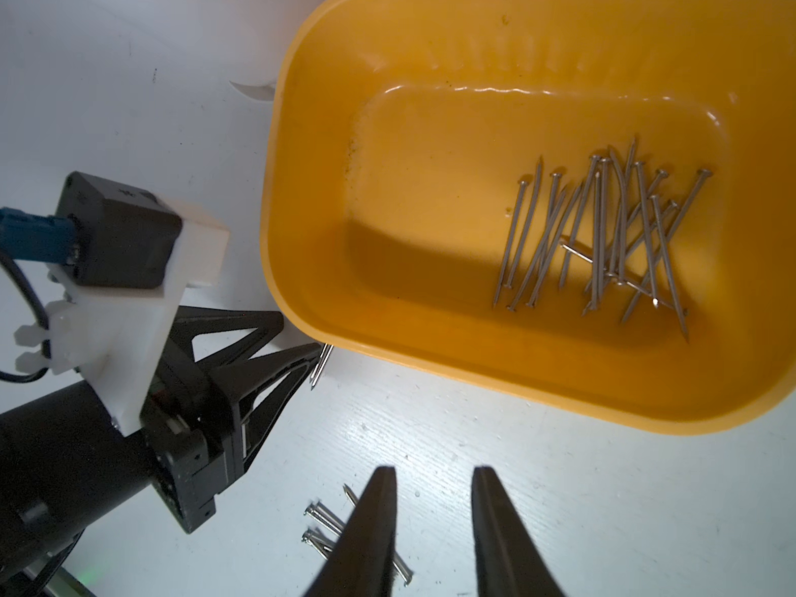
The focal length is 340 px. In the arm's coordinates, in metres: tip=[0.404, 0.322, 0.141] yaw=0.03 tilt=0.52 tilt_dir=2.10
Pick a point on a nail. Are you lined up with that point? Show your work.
Nail: pixel (523, 185)
Going straight down, the gripper lands at: (485, 372)
Offset right in the picture ≈ 0.022 m
Offset up in the picture ≈ 0.106 m
Picture right, in the arm's axes = (cos(yaw), sin(yaw)) = (cos(0.03), sin(0.03)) = (1.000, 0.030)
Picture up, in the arm's axes = (-sin(yaw), cos(yaw)) = (-0.030, 1.000)
Move = offset right * picture right + offset up * picture up = 0.022 * (1.000, 0.030) + 0.106 * (-0.030, 1.000) = (0.019, 0.107) m
New position = tip + move = (0.404, 0.322) + (0.019, 0.107) = (0.423, 0.429) m
Length of the move = sqrt(0.019^2 + 0.107^2) = 0.109 m
Lined up (within 0.02 m)? 0.109 >= 0.02, so no
